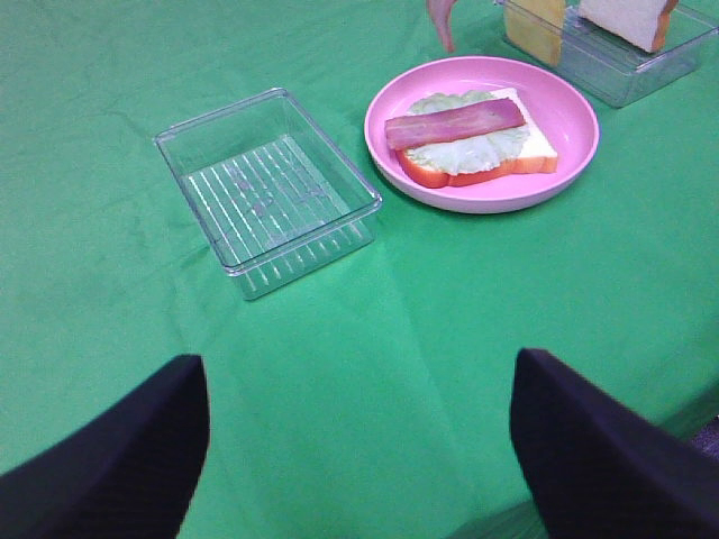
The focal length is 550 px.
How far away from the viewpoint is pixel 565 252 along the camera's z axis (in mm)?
449

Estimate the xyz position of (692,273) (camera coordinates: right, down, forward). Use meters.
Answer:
(0.256, 0.022, 0.428)

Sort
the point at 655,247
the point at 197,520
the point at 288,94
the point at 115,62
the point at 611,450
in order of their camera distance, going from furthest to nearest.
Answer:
the point at 115,62, the point at 288,94, the point at 655,247, the point at 197,520, the point at 611,450

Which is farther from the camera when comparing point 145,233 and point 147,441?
point 145,233

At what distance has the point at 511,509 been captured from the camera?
33.2 centimetres

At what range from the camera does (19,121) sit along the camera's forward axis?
24.41 inches

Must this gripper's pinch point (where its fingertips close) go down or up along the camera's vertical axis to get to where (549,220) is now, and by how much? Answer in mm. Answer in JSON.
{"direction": "up", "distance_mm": 52}

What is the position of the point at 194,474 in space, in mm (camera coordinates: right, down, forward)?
(-32, 46, 112)

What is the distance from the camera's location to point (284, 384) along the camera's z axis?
38.9 cm

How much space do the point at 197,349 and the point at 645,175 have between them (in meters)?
0.410

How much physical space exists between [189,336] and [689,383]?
0.352 m

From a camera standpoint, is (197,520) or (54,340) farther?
(54,340)

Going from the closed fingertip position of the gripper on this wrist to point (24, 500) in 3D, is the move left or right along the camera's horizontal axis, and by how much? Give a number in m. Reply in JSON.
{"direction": "left", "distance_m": 0.040}

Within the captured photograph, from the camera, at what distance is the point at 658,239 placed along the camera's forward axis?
451 millimetres

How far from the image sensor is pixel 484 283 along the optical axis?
0.434 m

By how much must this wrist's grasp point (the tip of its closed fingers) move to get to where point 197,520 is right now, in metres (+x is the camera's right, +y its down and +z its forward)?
(-0.096, 0.134, 0.215)

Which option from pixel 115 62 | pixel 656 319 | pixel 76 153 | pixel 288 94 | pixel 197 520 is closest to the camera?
pixel 197 520

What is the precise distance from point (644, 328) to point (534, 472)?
338 mm

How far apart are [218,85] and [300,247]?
0.302m

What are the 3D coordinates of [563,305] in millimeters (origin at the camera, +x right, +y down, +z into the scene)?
(154, 46, 416)

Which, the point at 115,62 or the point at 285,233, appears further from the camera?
the point at 115,62

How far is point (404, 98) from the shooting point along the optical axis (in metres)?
0.570

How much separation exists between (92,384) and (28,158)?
0.974ft

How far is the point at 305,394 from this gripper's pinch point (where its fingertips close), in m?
0.274

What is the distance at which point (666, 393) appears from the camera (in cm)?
36.9

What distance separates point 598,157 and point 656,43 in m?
0.195

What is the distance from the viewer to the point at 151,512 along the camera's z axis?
9.1cm
